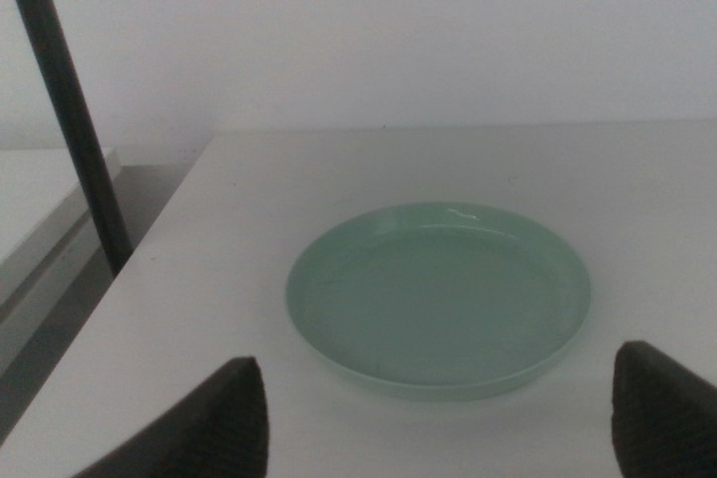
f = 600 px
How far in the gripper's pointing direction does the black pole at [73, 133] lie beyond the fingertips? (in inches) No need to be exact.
11
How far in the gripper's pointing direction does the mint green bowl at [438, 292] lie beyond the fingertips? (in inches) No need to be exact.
10
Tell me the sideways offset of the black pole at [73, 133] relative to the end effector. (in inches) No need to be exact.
left 9
